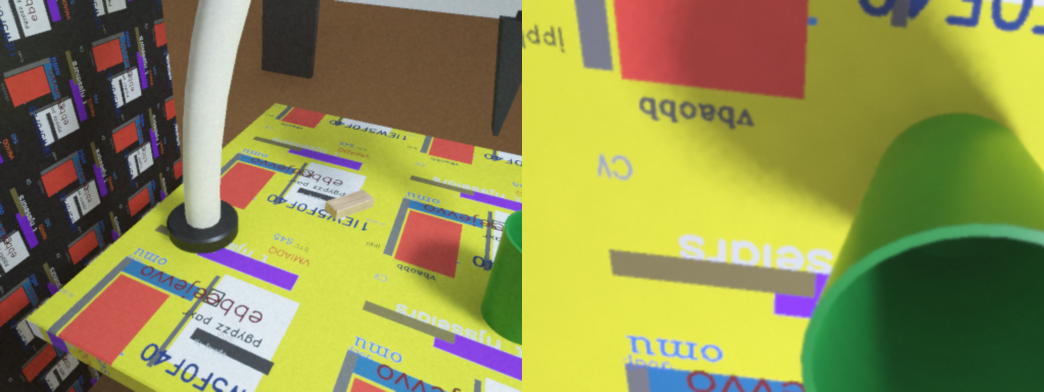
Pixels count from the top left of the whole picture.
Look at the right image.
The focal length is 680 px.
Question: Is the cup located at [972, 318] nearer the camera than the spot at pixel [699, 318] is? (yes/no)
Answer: yes

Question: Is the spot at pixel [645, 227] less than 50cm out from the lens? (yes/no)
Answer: yes

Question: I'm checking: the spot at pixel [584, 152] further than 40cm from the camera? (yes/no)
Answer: no

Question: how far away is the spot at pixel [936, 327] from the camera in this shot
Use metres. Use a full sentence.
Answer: Measured from the camera, the spot at pixel [936, 327] is 0.240m away.

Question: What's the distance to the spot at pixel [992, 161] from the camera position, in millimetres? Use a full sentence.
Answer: The spot at pixel [992, 161] has a depth from the camera of 194mm.

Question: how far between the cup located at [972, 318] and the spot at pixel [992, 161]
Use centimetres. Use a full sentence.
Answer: Between the cup located at [972, 318] and the spot at pixel [992, 161], the distance is 7.4cm.

